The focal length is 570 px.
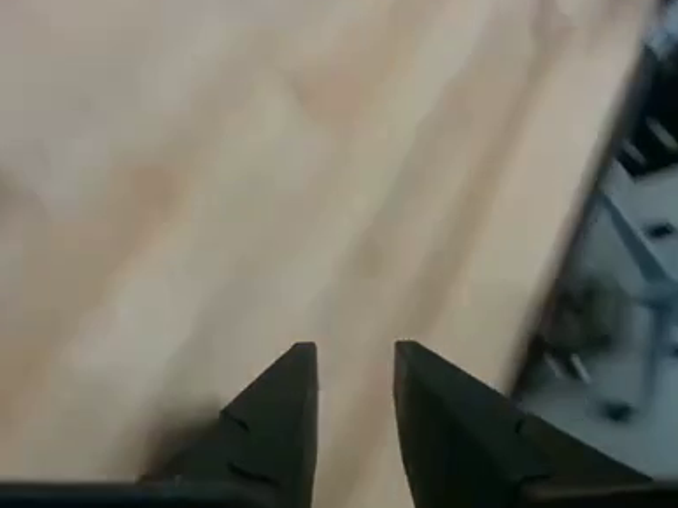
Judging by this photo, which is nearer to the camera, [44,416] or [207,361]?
[44,416]

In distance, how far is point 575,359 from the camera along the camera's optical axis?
367 millimetres

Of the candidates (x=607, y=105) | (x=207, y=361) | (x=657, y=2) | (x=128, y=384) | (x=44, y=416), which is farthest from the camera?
(x=657, y=2)

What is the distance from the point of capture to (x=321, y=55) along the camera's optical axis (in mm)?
357

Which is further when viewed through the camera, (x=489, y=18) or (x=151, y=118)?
(x=489, y=18)

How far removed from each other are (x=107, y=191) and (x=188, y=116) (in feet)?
0.20

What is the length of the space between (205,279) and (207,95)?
0.340 feet

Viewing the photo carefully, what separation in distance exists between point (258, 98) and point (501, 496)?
0.974 ft

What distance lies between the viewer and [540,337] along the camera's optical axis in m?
0.38

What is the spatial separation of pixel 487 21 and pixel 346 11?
5.09 inches

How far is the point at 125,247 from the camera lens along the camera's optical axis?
0.27 metres

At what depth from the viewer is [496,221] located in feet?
1.32

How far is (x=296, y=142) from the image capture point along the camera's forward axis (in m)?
0.34

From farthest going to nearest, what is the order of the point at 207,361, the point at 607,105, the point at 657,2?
1. the point at 657,2
2. the point at 607,105
3. the point at 207,361

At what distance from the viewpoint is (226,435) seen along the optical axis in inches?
2.65

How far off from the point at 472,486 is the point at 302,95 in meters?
0.30

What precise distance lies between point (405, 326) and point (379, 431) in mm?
64

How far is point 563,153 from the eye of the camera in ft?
1.49

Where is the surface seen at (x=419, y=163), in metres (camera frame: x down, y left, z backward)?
(-0.059, -0.052, -0.378)

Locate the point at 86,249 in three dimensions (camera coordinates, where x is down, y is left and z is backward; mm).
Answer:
(-2, 121, -265)

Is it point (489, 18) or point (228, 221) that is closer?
point (228, 221)

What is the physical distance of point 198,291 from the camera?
28.8cm

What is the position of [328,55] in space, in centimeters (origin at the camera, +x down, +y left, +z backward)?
(-12.5, 0.7, -36.0)
